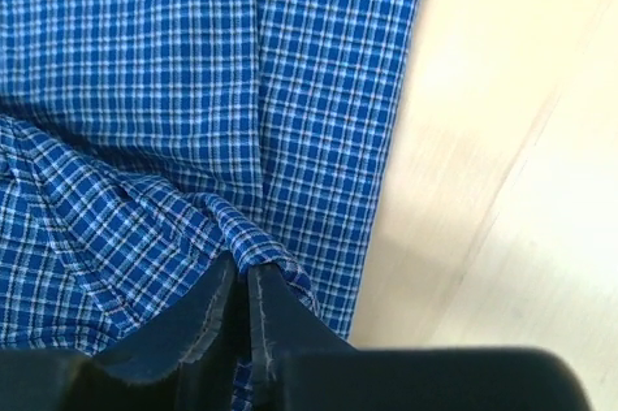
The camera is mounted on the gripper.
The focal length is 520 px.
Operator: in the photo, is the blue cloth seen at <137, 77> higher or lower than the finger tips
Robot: Higher.
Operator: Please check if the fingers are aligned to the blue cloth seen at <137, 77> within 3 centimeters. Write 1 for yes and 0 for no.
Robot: 0
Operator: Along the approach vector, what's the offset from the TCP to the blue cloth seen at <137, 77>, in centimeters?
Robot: Approximately 8.1 centimeters.
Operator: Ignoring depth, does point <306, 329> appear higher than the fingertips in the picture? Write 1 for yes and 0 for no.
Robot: 0.
